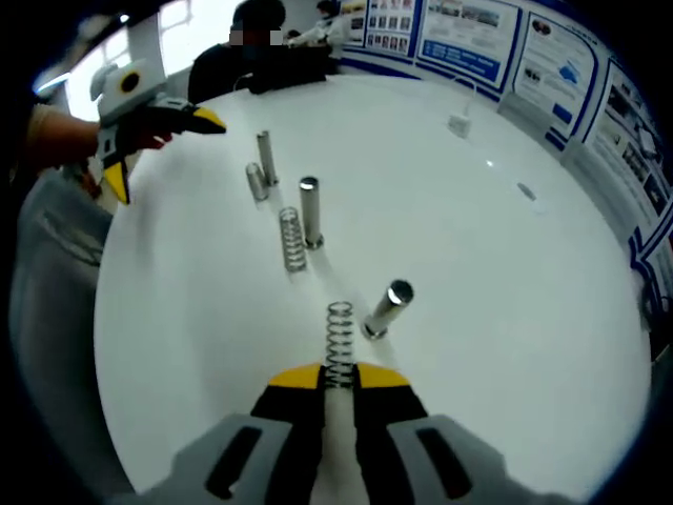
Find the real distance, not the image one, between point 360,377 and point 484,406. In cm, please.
10.2 centimeters.
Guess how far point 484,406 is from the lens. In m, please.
0.103 meters.
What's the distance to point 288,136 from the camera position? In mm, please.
271 millimeters.
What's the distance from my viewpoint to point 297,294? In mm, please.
146 millimeters.
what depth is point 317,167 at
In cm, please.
22.6 centimeters.
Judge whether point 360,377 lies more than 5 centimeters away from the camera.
Yes.
